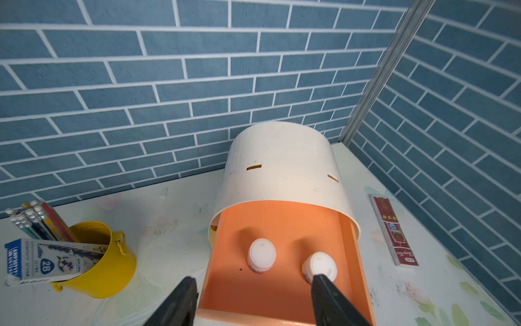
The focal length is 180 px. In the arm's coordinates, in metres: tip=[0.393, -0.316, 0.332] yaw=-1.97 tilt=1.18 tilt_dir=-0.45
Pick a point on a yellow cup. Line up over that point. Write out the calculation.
Yellow cup: pixel (103, 270)
Spot straight below the gripper: (232, 325)
Error right in the image: about -0.217 m
Error up in the image: about 0.061 m
Image right, in the arm's axes = (cos(yaw), sin(yaw)) = (cos(-1.97), sin(-1.97)) = (-0.389, -0.921)
Image up, in the arm's axes = (-sin(yaw), cos(yaw)) = (0.921, -0.389)
Move = error right * image right + error up * image up = -0.217 * (-0.389, -0.921) + 0.061 * (0.921, -0.389) = (0.141, 0.176) m
New position = tip + move = (0.393, -0.316) + (0.141, 0.176) = (0.534, -0.140) m
Distance to move = sqrt(0.141^2 + 0.176^2) = 0.226 m
Lined up before the move (within 0.02 m)? 0.226 >= 0.02, so no
